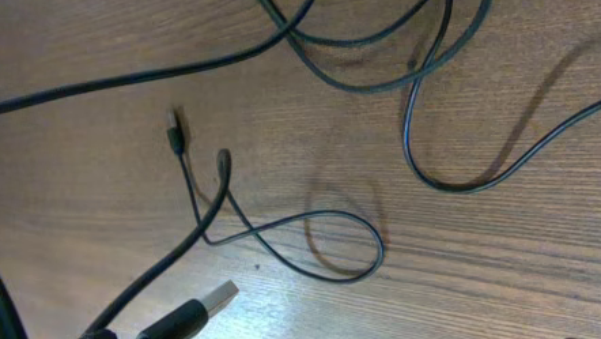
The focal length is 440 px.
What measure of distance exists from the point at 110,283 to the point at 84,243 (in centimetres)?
5.9

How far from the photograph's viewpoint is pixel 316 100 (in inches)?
11.37

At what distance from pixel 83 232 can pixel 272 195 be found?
0.29 m

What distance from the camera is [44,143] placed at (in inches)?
20.94

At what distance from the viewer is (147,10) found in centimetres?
38.3

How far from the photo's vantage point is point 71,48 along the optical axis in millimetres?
466

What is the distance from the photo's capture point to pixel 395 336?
0.27 metres

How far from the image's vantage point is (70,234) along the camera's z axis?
0.53 metres

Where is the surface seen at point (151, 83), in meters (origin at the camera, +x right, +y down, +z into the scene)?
(-0.125, -0.072, 0.393)

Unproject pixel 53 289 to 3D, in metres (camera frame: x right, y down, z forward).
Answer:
(-0.309, 0.152, 0.577)

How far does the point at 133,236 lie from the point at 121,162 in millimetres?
72

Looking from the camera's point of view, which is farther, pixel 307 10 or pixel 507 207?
pixel 307 10

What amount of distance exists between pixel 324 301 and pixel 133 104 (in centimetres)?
24.7

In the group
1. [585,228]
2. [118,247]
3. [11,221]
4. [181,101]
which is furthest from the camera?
[11,221]

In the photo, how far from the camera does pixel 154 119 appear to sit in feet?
1.30

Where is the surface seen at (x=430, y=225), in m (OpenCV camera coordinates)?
(0.076, 0.032, 0.249)

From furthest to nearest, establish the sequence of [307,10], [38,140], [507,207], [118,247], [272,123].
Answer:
[38,140] → [118,247] → [272,123] → [307,10] → [507,207]

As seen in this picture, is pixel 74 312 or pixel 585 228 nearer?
pixel 585 228

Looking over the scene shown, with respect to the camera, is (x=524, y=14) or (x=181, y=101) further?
(x=181, y=101)

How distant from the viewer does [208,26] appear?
34.2 cm

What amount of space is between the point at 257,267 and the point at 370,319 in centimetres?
10.1

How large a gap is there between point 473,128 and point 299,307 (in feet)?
0.59

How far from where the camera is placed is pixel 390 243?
0.877ft
